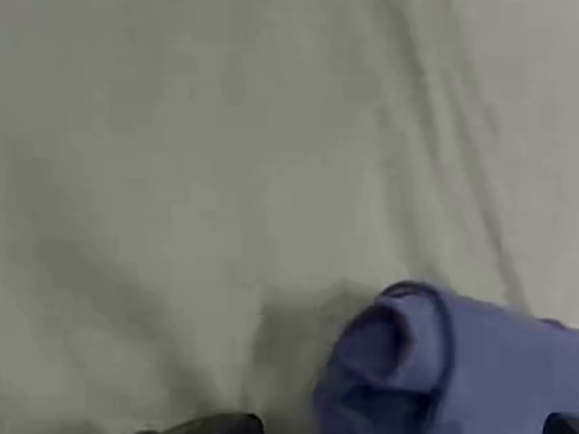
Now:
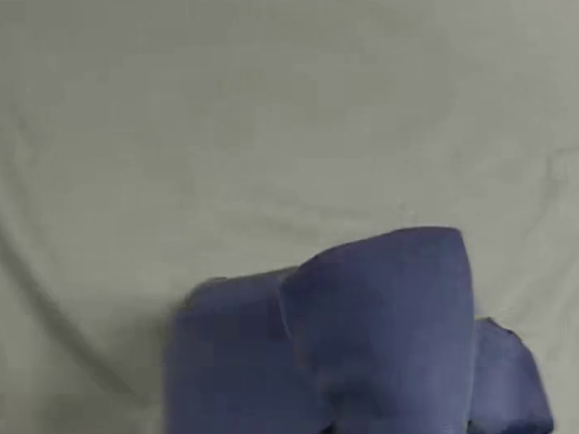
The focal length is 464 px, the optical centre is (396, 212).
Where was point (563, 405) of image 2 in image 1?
out of view
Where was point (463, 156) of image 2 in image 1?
out of view
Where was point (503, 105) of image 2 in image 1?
out of view
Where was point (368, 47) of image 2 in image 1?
out of view
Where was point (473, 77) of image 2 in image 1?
out of view
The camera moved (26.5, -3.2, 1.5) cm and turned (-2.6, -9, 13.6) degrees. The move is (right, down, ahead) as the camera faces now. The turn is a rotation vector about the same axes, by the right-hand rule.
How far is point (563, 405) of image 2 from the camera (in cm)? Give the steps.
Same point in image 1: out of view, so can't triangulate
Estimated depth ≈ 40.4 cm
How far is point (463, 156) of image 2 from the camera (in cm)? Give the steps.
Same point in image 1: out of view, so can't triangulate
Estimated depth ≈ 44.6 cm
